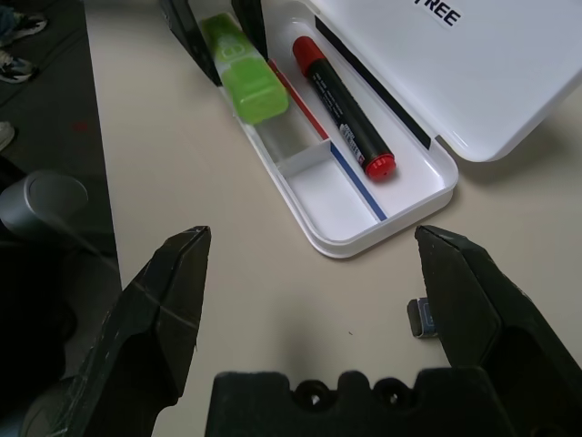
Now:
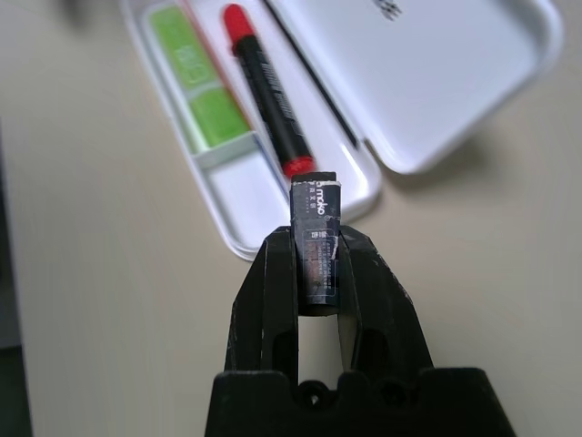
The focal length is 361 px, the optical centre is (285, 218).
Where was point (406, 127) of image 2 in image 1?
[478, 119]
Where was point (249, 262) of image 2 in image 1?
[333, 258]
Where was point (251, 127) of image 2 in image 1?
[327, 136]
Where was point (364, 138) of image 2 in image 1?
[436, 135]
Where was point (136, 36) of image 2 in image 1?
hidden
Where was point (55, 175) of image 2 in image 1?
[156, 191]
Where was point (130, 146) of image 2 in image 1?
[218, 163]
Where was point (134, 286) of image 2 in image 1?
[226, 283]
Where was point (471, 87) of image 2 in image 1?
[543, 68]
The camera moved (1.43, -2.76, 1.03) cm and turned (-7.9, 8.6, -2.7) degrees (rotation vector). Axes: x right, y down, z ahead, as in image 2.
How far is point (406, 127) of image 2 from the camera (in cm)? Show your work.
Same point in image 1: (478, 119)
Lens distortion: small
Without the rotation = (478, 119) rotated by (7.9, -8.6, 2.7) degrees = (425, 80)
Parallax in y = 80 − 127 = -47 px
Pixels from centre = 80 − 218 = -138 px
Depth = (focal length × move down − pixels from centre × move ahead) ÷ parallax = (361 × (-2.76) − (-138) × 1.03) ÷ (-47) = (-996.36 − (-142.14)) ÷ (-47) = -854.22 ÷ (-47) = 18.2 cm
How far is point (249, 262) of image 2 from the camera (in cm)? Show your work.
Same point in image 1: (333, 258)
Lens distortion: small
Without the rotation = (333, 258) rotated by (7.9, -8.6, 2.7) degrees = (278, 209)
Parallax in y = 209 − 262 = -53 px
Pixels from centre = 209 − 218 = -9 px
Depth = (focal length × move down − pixels from centre × move ahead) ÷ parallax = (361 × (-2.76) − (-9) × 1.03) ÷ (-53) = (-996.36 − (-9.27)) ÷ (-53) = -987.09 ÷ (-53) = 18.6 cm
